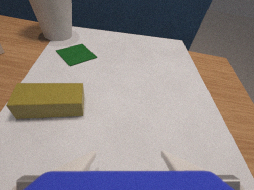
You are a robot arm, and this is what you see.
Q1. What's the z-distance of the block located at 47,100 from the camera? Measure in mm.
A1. 173 millimeters.

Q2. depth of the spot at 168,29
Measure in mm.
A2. 603 millimeters.

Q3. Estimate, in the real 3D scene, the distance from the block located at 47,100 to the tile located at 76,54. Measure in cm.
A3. 13.7 centimeters.

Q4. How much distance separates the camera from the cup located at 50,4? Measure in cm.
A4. 25.7 centimeters.

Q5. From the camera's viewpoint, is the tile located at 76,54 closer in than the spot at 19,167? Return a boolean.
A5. False

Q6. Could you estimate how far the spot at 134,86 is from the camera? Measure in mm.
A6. 248 millimeters.

